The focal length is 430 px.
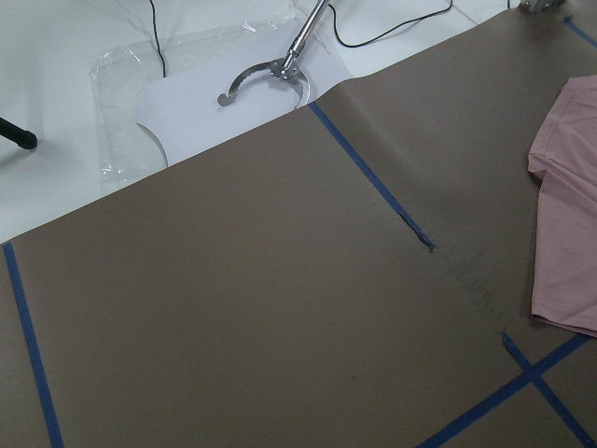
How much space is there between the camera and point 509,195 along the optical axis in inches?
19.37

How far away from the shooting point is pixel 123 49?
79.9 centimetres

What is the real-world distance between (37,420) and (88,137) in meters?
0.451

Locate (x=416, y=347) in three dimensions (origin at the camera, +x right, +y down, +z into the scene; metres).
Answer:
(0.112, 0.115, 0.413)

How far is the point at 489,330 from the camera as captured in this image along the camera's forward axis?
0.418 m

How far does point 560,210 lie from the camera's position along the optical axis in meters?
0.480

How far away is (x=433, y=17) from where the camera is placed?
807 millimetres

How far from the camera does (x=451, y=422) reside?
0.380m

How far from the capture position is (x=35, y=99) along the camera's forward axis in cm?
74.5

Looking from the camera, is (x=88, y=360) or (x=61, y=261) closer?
(x=88, y=360)

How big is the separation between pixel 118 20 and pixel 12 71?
0.215 meters

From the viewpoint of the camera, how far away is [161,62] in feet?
2.545

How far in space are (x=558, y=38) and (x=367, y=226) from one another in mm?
420

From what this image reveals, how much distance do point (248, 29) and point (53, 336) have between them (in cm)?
62.8

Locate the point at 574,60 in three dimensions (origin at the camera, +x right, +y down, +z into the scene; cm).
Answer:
(37.8, -22.9, 59.3)

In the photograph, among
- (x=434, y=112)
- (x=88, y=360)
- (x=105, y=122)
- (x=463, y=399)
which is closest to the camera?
(x=463, y=399)

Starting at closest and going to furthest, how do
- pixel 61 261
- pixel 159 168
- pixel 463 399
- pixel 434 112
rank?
pixel 463 399
pixel 61 261
pixel 434 112
pixel 159 168

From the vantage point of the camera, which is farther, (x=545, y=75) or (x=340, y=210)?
(x=545, y=75)

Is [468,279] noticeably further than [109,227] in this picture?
No

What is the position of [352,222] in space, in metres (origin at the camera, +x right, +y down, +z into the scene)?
(0.059, -0.004, 0.483)

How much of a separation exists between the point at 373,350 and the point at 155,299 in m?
0.227

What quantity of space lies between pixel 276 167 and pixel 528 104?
0.335 m

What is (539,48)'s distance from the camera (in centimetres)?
60.7
